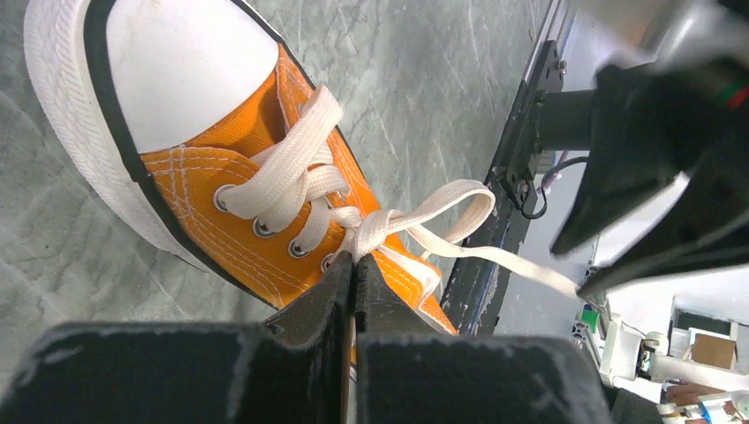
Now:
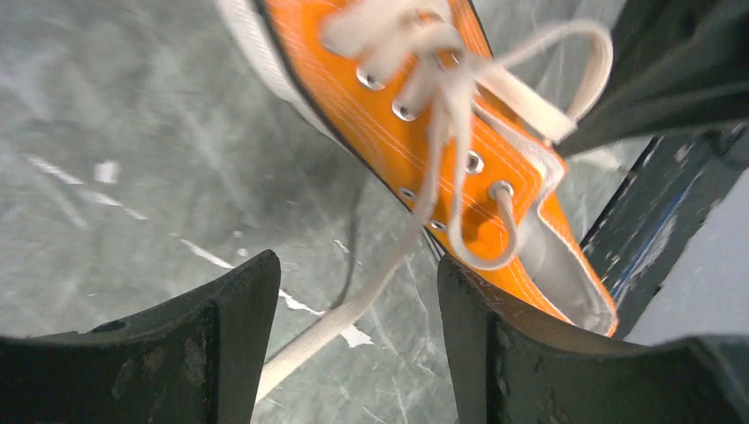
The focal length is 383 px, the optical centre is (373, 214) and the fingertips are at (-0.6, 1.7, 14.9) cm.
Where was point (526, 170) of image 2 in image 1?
[411, 285]
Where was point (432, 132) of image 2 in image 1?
[328, 267]
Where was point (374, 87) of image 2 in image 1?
[268, 235]
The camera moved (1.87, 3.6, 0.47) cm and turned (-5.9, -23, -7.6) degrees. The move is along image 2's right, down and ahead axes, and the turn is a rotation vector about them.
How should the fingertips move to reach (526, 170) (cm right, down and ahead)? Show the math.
In image 1: (411, 285)
Lens distortion: small
Without the rotation = (411, 285) rotated by (5.9, 23, 7.6) degrees = (571, 267)
Parallax in y = 267 - 170 = 97 px
Pixels from centre = 267 - 214 = 53 px
Depth = (focal length * move down - pixels from centre * move ahead) / parallax = (383 * 3.6 - 53 * 0.47) / 97 = (1378.8 - 24.91) / 97 = 1353.89 / 97 = 14.0 cm
Right of the camera = (x - centre x) * depth / focal length = (526 - 373) * 14.0 / 383 = 5.6 cm
Down from the camera = (y - centre y) * depth / focal length = (170 - 214) * 14.0 / 383 = -1.6 cm
From the fingertips = (right, down, depth) - fingertips = (5.6, -1.6, 14.0) - (-0.6, 1.7, 14.9) = (6.2, -3.3, -0.9) cm
Would the fingertips close on that exact spot? no
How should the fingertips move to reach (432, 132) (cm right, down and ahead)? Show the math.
In image 1: (328, 267)
Lens distortion: small
Without the rotation = (328, 267) rotated by (5.9, 23, 7.6) degrees = (480, 232)
Parallax in y = 232 - 132 = 100 px
Pixels from centre = 232 - 214 = 18 px
Depth = (focal length * move down - pixels from centre * move ahead) / parallax = (383 * 3.6 - 18 * 0.47) / 100 = (1378.8 - 8.46) / 100 = 1370.34 / 100 = 13.7 cm
Right of the camera = (x - centre x) * depth / focal length = (432 - 373) * 13.7 / 383 = 2.1 cm
Down from the camera = (y - centre y) * depth / focal length = (132 - 214) * 13.7 / 383 = -2.9 cm
From the fingertips = (right, down, depth) - fingertips = (2.1, -2.9, 13.7) - (-0.6, 1.7, 14.9) = (2.7, -4.6, -1.2) cm
Would the fingertips close on that exact spot? no
